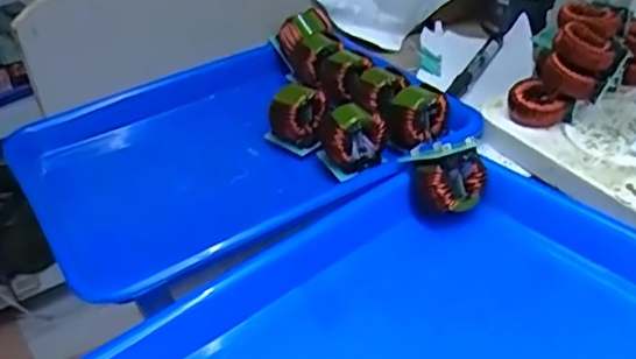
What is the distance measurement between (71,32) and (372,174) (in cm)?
33.3

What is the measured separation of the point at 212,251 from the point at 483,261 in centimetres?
17.7

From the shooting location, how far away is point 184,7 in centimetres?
67.7

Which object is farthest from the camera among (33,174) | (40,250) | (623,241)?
(40,250)

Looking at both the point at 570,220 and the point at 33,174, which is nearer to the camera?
the point at 570,220

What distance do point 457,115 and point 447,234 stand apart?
4.75 inches

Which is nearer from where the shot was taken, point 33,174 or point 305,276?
point 305,276

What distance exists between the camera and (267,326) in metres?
0.405

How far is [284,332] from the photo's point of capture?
403 millimetres

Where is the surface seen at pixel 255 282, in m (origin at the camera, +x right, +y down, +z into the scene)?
(-0.038, 0.064, 0.409)

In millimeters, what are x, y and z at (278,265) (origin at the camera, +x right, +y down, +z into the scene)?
(-25, 54, 418)

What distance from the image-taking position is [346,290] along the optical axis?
42.9cm

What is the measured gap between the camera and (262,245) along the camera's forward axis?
1.406 feet

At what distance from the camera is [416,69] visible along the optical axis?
64.1 cm

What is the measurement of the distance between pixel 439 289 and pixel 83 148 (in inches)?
14.03

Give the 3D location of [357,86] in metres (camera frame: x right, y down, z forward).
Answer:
(0.033, -0.078, 0.559)

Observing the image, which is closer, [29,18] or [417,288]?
[417,288]

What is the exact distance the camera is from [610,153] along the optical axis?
1.582ft

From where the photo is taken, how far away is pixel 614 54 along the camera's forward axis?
1.597ft

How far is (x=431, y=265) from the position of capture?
0.442m

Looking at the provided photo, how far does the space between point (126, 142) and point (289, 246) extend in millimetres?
275

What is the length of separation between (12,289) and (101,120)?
0.926m

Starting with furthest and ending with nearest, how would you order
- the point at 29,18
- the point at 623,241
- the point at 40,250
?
the point at 40,250 > the point at 29,18 > the point at 623,241
